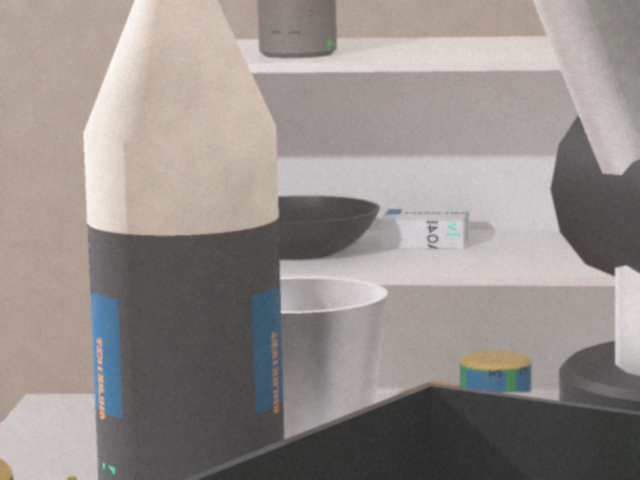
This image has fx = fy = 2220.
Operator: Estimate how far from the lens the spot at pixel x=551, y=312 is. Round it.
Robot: 2.5 m
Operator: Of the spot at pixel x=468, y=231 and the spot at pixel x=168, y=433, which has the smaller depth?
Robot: the spot at pixel x=168, y=433
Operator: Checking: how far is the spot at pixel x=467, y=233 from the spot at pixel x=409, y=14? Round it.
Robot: 2.3 m
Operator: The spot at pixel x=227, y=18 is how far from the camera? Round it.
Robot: 4.3 m
